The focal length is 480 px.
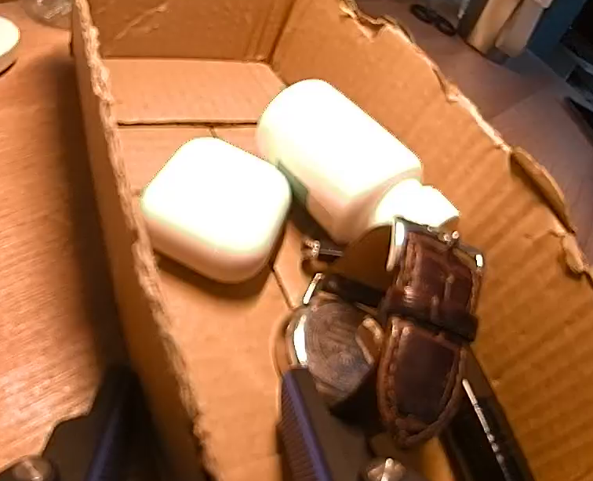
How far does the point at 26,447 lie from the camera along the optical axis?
0.328ft

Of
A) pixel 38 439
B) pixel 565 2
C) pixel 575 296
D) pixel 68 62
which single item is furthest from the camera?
pixel 565 2

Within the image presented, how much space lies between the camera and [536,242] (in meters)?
0.144

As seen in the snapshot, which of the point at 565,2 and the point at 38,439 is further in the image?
the point at 565,2

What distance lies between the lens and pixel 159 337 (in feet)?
0.223

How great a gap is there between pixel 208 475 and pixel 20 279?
4.02 inches

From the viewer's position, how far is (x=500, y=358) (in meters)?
0.154

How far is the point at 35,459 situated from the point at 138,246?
43 millimetres

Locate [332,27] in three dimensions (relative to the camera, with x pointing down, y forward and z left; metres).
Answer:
(-0.102, 0.217, -0.021)

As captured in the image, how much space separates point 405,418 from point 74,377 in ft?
0.288

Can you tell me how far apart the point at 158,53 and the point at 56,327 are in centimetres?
15.9

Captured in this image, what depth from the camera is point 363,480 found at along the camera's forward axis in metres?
0.076

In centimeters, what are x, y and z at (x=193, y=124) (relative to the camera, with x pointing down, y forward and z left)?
(-5.1, 20.4, 4.4)

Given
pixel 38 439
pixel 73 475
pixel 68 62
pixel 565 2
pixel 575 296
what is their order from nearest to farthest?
1. pixel 73 475
2. pixel 38 439
3. pixel 575 296
4. pixel 68 62
5. pixel 565 2

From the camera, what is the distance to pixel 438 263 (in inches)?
4.02

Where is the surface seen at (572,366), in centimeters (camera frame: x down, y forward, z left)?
(3.8, 13.2, -9.0)

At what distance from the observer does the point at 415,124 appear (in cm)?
18.4

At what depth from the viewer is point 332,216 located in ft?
0.539

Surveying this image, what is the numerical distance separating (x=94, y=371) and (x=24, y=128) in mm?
108

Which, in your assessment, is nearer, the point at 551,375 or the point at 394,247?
the point at 394,247

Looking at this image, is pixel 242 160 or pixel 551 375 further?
pixel 242 160

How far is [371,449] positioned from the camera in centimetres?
9.0

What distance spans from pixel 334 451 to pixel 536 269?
0.320 feet
